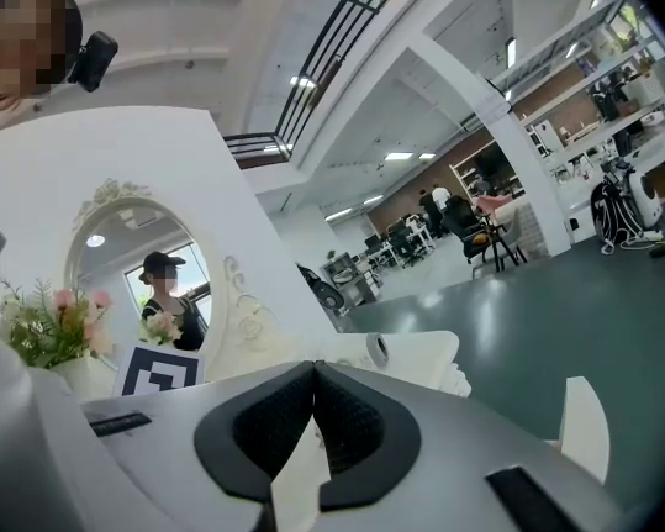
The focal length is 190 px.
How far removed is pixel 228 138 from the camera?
2.396 metres

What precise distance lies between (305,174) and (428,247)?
3.443m

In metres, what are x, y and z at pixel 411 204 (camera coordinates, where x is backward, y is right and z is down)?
(-4.851, 2.186, -1.687)

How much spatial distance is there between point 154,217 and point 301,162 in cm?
264.1

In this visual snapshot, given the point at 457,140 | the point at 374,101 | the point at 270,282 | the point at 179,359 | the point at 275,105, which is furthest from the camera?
the point at 457,140

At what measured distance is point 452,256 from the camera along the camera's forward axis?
345.3cm

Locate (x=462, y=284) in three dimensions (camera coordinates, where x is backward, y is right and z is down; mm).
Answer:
(-2035, 1567, 219)

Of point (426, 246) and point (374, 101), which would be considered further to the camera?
point (426, 246)

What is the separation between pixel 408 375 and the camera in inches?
10.93

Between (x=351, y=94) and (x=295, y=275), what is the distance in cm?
226.7

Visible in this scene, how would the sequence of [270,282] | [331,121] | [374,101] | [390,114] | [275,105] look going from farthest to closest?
[275,105] → [390,114] → [331,121] → [374,101] → [270,282]

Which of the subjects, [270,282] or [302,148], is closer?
[270,282]

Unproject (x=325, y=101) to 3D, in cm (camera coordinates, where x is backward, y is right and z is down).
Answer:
(-187.1, -5.0, -203.0)

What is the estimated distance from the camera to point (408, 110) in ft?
8.003

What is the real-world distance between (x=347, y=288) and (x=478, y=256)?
96.31 inches

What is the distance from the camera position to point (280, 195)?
8.965 feet

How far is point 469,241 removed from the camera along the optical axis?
2.187 meters

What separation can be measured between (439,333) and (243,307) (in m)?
0.491

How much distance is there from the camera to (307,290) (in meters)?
0.671

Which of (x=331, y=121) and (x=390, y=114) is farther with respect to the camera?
(x=390, y=114)

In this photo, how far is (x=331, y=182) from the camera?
3.692 meters

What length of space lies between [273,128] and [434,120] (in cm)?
329.6

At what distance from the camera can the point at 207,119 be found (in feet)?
2.200
